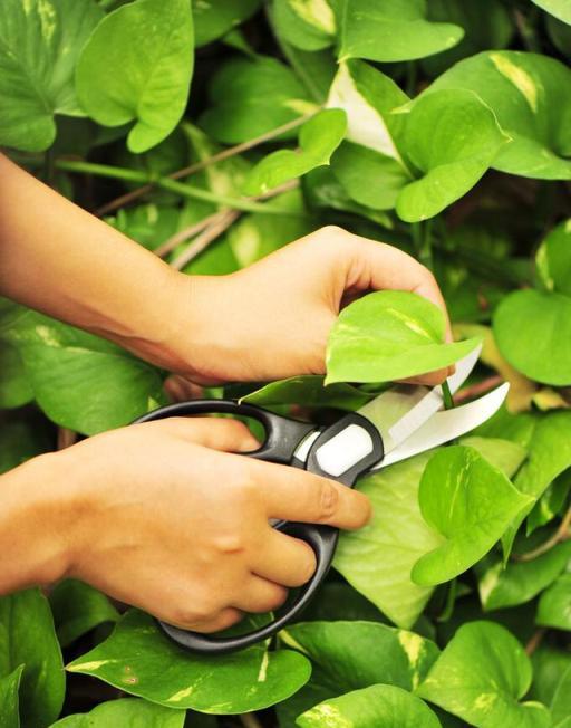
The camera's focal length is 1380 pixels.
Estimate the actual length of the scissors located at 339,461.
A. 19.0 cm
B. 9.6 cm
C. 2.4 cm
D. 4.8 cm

A.

